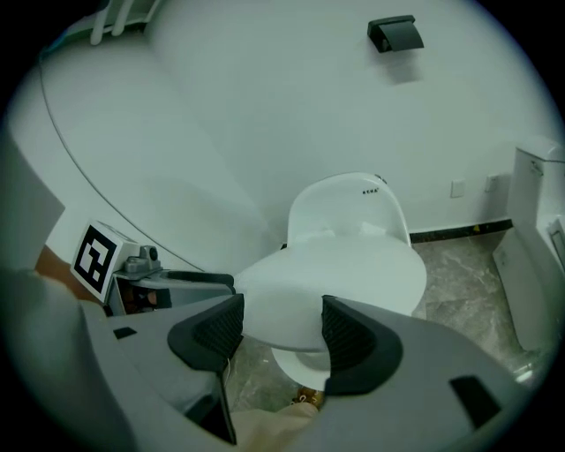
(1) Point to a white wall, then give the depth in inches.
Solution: (x=266, y=107), 20.6 in
